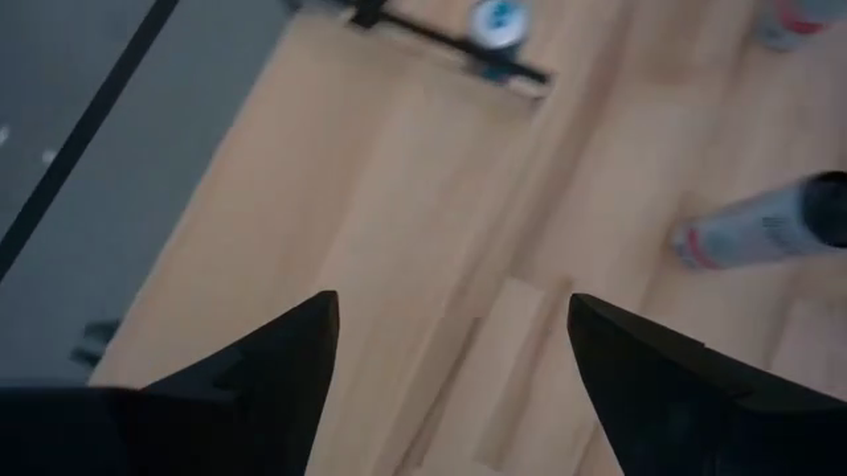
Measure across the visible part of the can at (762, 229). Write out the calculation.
Actual size ≈ 5.0 cm
Endpoints: (757, 196), (767, 260)
Size in pixels = √((767 - 757)² + (260 - 196)²) = 65 px
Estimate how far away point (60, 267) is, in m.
1.27
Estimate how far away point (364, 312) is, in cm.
28.7
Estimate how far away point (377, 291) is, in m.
0.29
